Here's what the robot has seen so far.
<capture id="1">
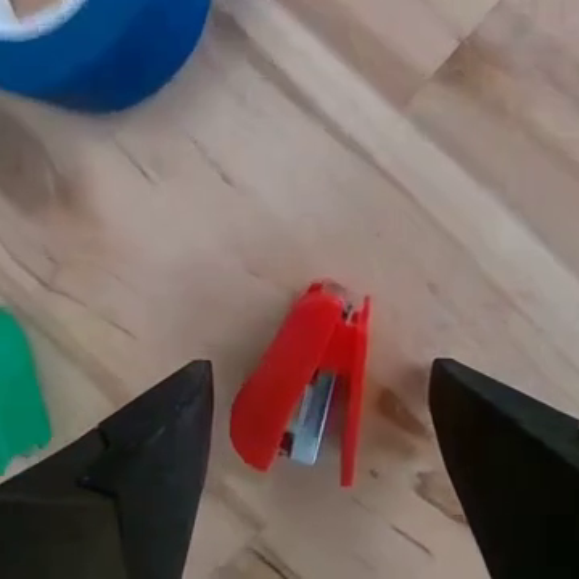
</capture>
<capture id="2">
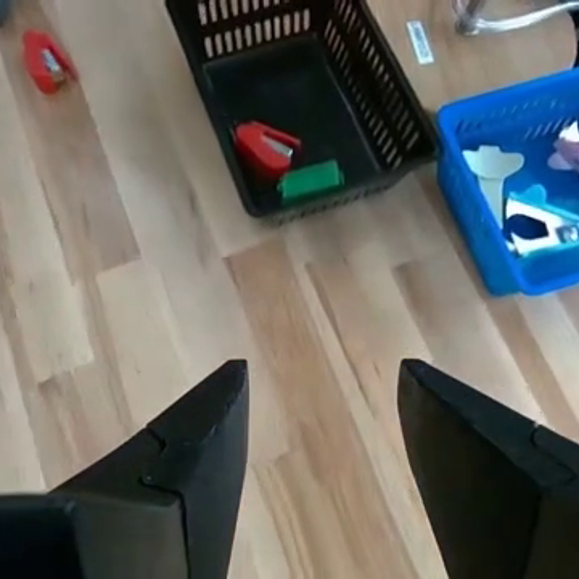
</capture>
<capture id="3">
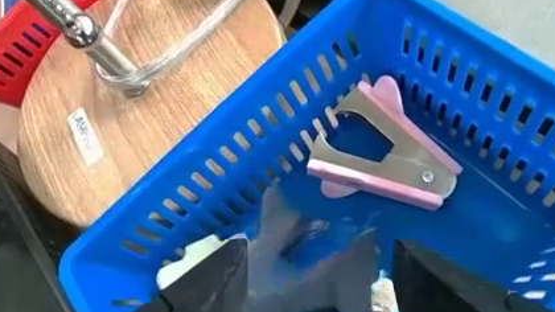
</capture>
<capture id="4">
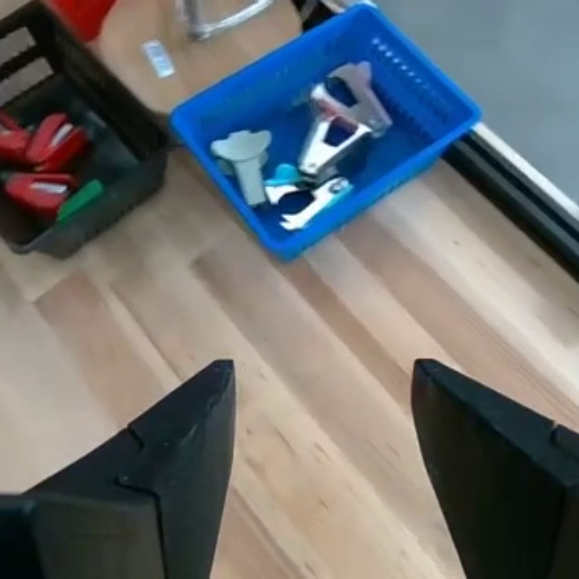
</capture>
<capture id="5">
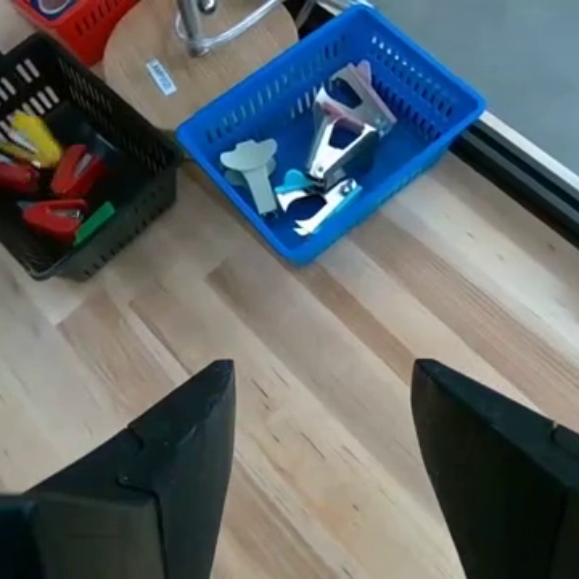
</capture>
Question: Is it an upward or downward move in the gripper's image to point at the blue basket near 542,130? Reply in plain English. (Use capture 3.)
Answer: Go up to aim at the blue basket near 542,130.

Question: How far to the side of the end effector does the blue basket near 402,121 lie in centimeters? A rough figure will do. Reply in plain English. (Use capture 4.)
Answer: 7 centimeters right, approximately.

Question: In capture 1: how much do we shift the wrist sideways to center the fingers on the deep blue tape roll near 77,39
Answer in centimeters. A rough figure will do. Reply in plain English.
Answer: Should be 5 centimeters left.

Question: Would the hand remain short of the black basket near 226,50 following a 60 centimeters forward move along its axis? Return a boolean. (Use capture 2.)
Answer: False

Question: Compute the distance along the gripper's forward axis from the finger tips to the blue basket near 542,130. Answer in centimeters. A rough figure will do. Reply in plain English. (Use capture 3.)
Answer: Close to 3 centimeters.

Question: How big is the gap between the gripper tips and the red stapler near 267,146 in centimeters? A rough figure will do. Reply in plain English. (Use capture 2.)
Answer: It's 23 centimeters.

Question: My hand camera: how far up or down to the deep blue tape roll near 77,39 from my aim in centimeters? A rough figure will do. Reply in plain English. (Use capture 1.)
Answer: Looks like 7 centimeters up.

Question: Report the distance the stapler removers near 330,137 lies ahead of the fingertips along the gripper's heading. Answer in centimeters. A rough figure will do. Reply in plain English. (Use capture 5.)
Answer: Approximately 26 centimeters.

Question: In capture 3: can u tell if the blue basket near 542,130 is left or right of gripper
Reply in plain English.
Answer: Confirmed: right.

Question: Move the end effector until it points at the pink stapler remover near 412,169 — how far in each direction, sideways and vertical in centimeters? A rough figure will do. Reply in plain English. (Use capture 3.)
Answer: 4 centimeters right and 0 centimeters up, then it's aligned.

